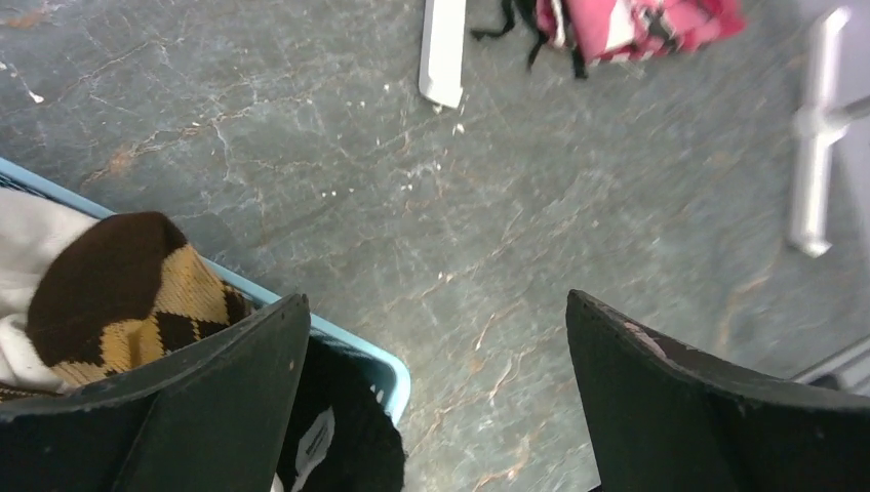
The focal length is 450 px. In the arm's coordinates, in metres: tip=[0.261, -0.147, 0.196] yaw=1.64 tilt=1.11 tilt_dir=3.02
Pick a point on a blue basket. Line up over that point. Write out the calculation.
Blue basket: at (385, 371)
Going straight down, the gripper lands at: (341, 319)
Error right in the image: about 0.013 m
Error up in the image: about -0.031 m
Image right, in the arm's axes = (cos(yaw), sin(yaw)) = (cos(1.64), sin(1.64)) = (-0.069, 0.998)
Image up, in the arm's axes = (-sin(yaw), cos(yaw)) = (-0.998, -0.069)
Move = error right * image right + error up * image up = 0.013 * (-0.069, 0.998) + (-0.031) * (-0.998, -0.069) = (0.030, 0.015) m
New position = tip + move = (0.261, -0.147) + (0.030, 0.015) = (0.291, -0.132) m
Distance to move = sqrt(0.030^2 + 0.015^2) = 0.034 m
Lined up before moving (within 0.02 m)? 0.034 >= 0.02, so no
